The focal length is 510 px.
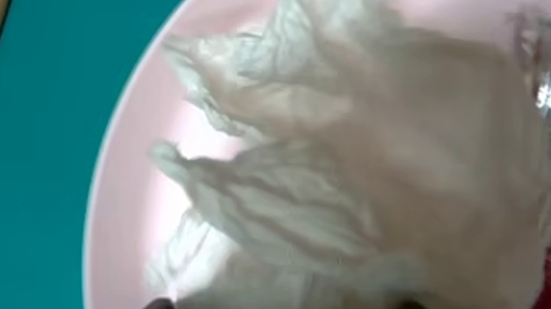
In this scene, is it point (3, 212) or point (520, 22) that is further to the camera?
point (3, 212)

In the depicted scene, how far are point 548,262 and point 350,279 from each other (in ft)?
0.148

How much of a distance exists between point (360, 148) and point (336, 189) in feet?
0.033

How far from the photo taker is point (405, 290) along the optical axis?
0.088m

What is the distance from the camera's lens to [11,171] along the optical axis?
17.5cm

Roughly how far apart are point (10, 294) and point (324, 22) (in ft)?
0.465

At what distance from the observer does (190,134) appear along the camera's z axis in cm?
13.8

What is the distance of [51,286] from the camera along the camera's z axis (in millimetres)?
170

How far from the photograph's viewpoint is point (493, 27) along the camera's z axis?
11.4 cm

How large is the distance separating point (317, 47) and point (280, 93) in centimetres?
1.3

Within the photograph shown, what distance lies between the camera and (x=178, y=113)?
13.6 centimetres

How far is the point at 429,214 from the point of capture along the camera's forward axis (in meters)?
0.093

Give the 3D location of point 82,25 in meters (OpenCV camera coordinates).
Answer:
(-0.062, -0.041, 0.163)

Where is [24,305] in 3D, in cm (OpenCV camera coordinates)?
(-8.5, 5.1, 17.4)

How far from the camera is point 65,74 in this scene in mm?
166

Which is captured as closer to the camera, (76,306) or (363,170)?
(363,170)

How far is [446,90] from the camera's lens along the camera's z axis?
0.329 feet

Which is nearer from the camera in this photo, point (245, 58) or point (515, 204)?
point (515, 204)

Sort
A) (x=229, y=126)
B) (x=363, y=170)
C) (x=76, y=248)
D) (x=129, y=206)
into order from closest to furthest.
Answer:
(x=363, y=170) → (x=229, y=126) → (x=129, y=206) → (x=76, y=248)

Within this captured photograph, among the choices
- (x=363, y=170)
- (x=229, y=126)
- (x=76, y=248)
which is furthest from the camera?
(x=76, y=248)

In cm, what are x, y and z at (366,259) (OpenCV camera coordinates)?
(1.6, 1.8, 8.8)

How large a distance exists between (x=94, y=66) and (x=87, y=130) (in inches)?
0.81

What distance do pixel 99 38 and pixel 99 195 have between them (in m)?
0.054
